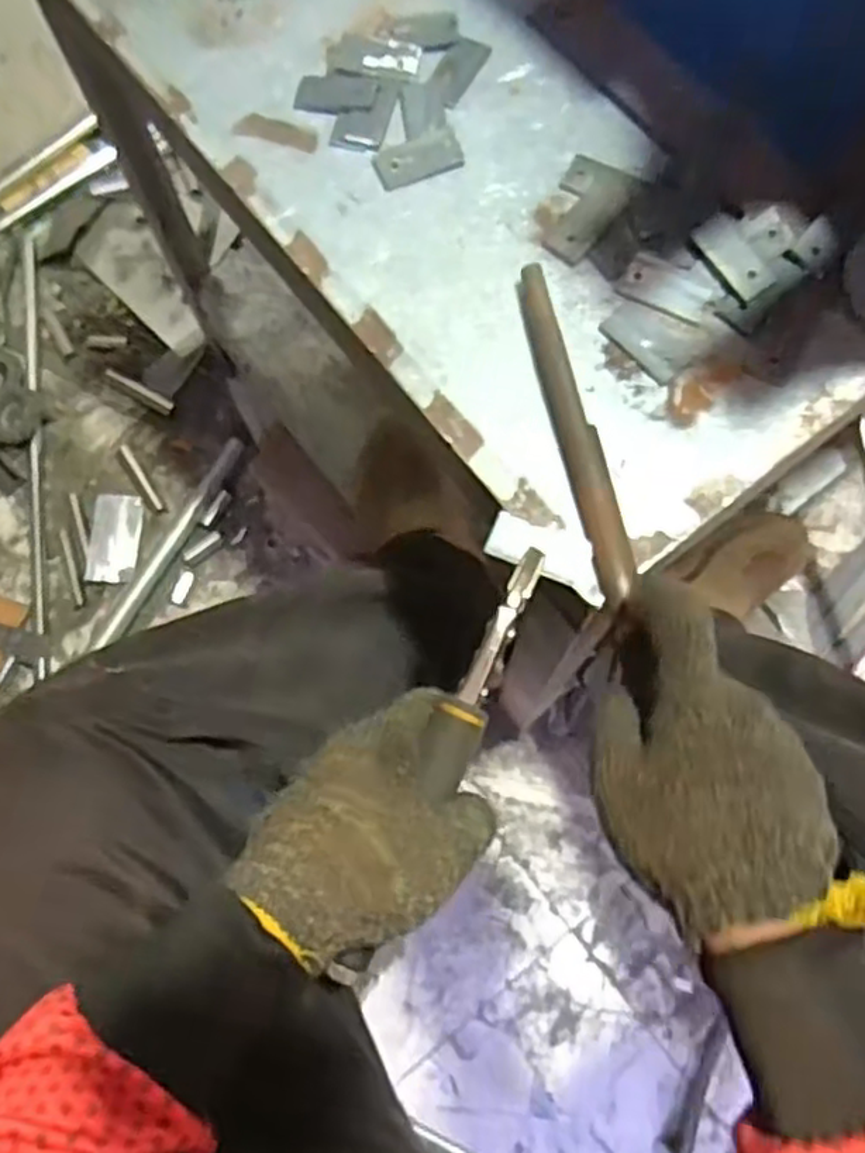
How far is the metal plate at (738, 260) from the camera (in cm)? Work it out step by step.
Opposite edges: (705, 222), (760, 296)
True size ≈ 4.9 cm
Size in pixels = √((760 - 705)² + (296 - 222)²) = 92 px
Focal length ≈ 840 px
Depth = focal length · true size / size in pixels = 840 · 4.9 / 92 = 44.7 cm
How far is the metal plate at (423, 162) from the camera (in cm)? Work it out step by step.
Opposite edges: (377, 177), (458, 141)
True size ≈ 5.1 cm
Size in pixels = √((458 - 377)² + (177 - 141)²) = 89 px
Depth = focal length · true size / size in pixels = 840 · 5.1 / 89 = 48.1 cm
